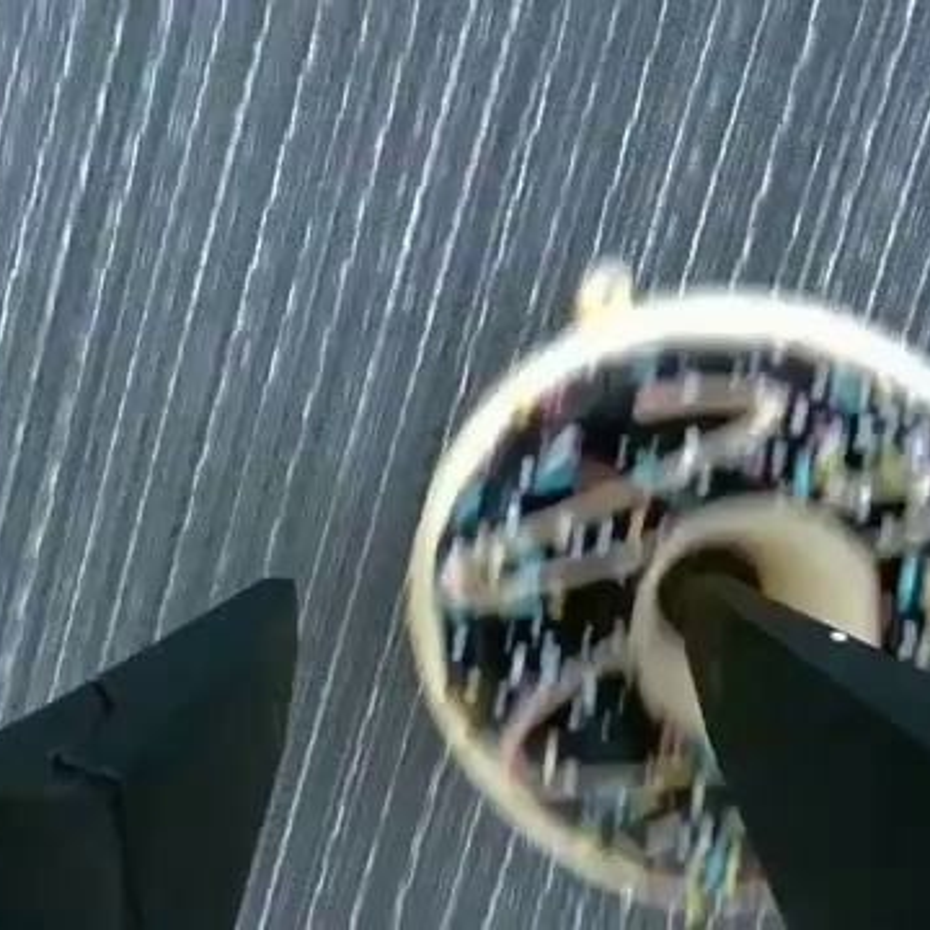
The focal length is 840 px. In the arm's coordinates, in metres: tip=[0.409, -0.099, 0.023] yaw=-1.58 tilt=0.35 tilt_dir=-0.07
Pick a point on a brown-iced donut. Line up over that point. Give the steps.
Brown-iced donut: pixel (815, 556)
Where the gripper would land: (499, 620)
Gap right in the picture ≈ 0.038 m
Gap up in the picture ≈ 0.009 m
Picture right, in the arm's axes = (cos(yaw), sin(yaw)) = (cos(-1.58), sin(-1.58)) = (-0.009, -1.000)
Picture up, in the arm's axes = (-sin(yaw), cos(yaw)) = (1.000, -0.009)
Move = gap right * picture right + gap up * picture up = 0.038 * (-0.009, -1.000) + 0.009 * (1.000, -0.009) = (0.009, -0.038) m
Goal = tip + move = (0.409, -0.099) + (0.009, -0.038) = (0.418, -0.137) m
Distance to move = sqrt(0.009^2 + (-0.038)^2) = 0.039 m
Already lined up (within 0.02 m)? 0.039 >= 0.02, so no
